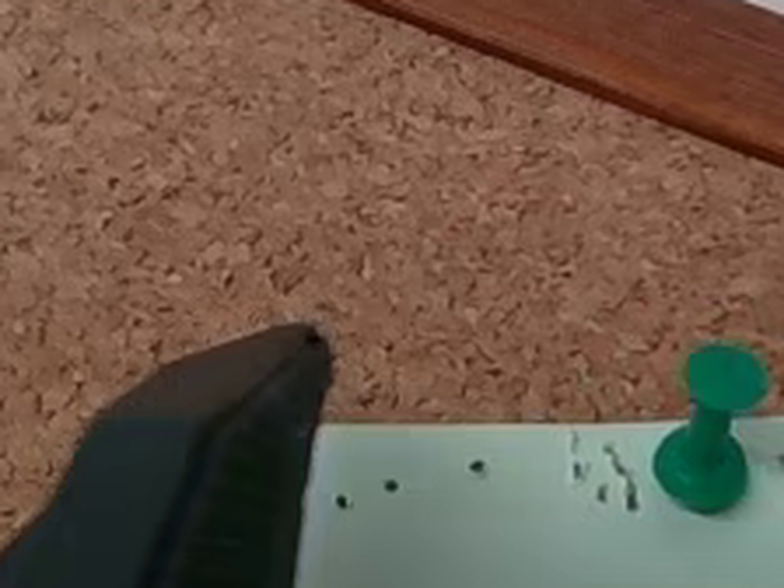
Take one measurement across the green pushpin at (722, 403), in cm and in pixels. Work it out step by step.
True size ≈ 1.4 cm
Endpoints: (687, 510), (742, 344)
Size in the image = √((742 - 687)² + (510 - 344)²) = 175 px
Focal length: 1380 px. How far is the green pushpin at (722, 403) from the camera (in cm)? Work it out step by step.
Depth = focal length · true size / size in the image = 1380 · 1.4 / 175 = 11.0 cm
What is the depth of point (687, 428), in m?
0.115
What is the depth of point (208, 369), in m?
0.097
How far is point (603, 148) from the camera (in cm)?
13.9
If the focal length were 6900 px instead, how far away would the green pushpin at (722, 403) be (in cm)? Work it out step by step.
Depth = focal length · true size / size in the image = 6900 · 1.4 / 175 = 55.2 cm
